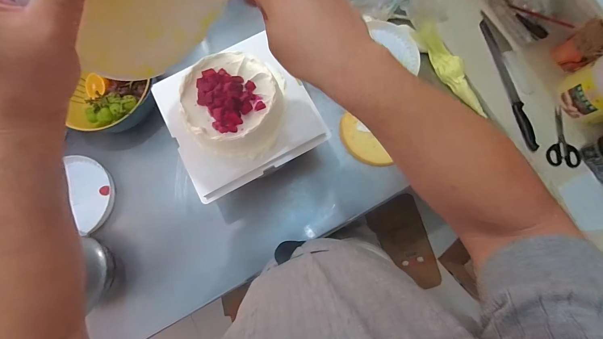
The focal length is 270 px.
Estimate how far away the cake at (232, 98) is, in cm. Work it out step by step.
Edges: (232, 51), (232, 157)
Physical size across the line of sight: about 20.4 cm
Apparent size = 157 - 51 = 106 px
Distance = focal length * physical size / apparent size = 270 * 20.4 / 106 = 52.0 cm
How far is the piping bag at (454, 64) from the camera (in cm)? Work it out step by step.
Edges: (423, 23), (485, 117)
Physical size across the line of sight: about 28.6 cm
Apparent size = sqrt((485 - 423)^2 + (117 - 23)^2) = 113 px
Distance = focal length * physical size / apparent size = 270 * 28.6 / 113 = 68.3 cm
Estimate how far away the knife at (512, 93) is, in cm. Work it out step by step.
Edges: (483, 19), (535, 151)
Physical size across the line of sight: about 35.7 cm
Apparent size = sqrt((535 - 483)^2 + (151 - 19)^2) = 142 px
Distance = focal length * physical size / apparent size = 270 * 35.7 / 142 = 67.9 cm
